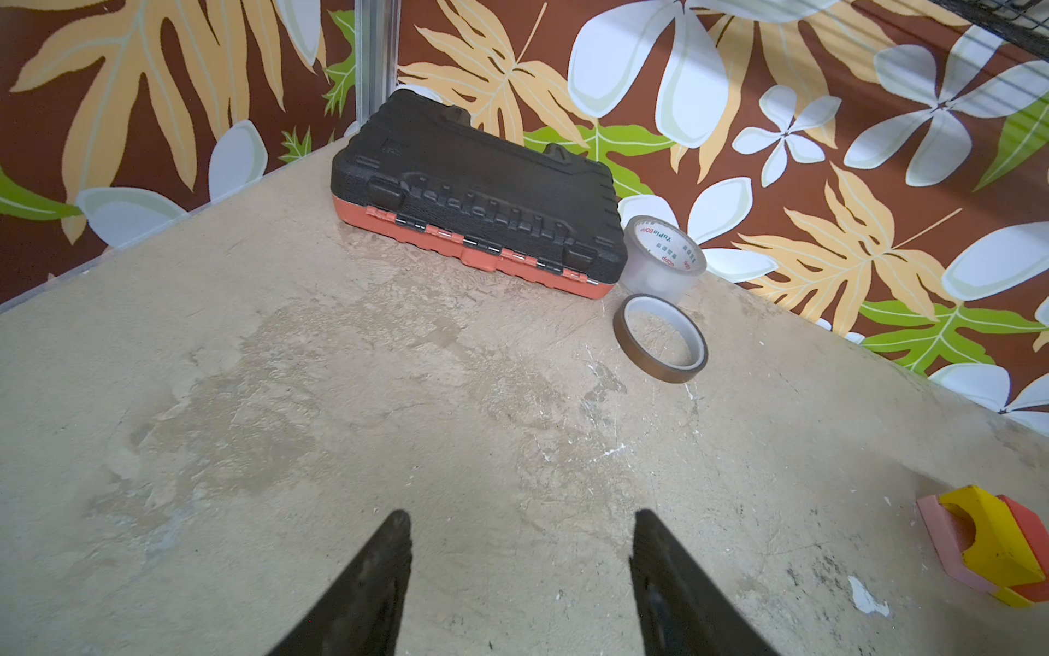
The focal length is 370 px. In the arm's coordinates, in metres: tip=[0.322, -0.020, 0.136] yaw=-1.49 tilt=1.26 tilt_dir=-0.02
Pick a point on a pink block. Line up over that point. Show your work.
Pink block: pixel (945, 531)
Going straight down, the gripper lands at: (439, 623)
Gap right in the picture ~ 0.407 m
Gap up in the picture ~ 0.065 m
Picture right, in the arm's axes = (cos(yaw), sin(yaw)) = (cos(-1.49), sin(-1.49)) = (0.081, -0.997)
Picture up, in the arm's axes = (-sin(yaw), cos(yaw)) = (0.997, 0.081)
Move = gap right * picture right + gap up * picture up = 0.407 * (0.081, -0.997) + 0.065 * (0.997, 0.081) = (0.098, -0.401) m
Target = tip + move = (0.322, -0.020) + (0.098, -0.401) = (0.420, -0.421) m
Length of the move = sqrt(0.098**2 + (-0.401)**2) = 0.413 m
Lined up before the move (within 0.02 m)? 0.413 >= 0.02, so no
